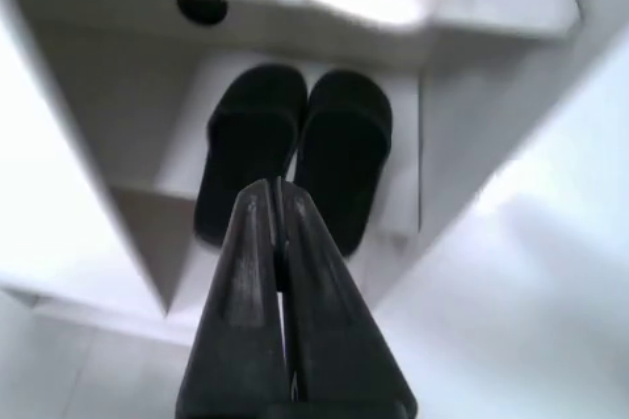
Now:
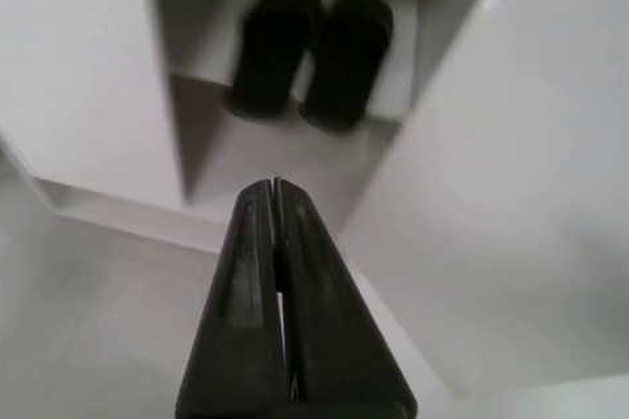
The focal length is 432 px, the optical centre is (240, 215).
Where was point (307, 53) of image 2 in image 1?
[294, 159]
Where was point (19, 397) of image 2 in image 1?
out of view
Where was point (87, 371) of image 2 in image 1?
out of view
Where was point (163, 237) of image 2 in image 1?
[148, 336]
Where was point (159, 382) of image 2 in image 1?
out of view
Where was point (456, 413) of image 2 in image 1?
out of view
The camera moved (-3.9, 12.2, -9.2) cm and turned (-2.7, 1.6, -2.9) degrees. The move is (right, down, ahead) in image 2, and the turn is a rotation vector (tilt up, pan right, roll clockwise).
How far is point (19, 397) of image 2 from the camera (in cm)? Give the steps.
Same point in image 1: out of view, so can't triangulate
Depth by eye ≈ 73.5 cm
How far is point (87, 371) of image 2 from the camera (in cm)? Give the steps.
Same point in image 1: out of view, so can't triangulate
Depth by eye ≈ 75.2 cm
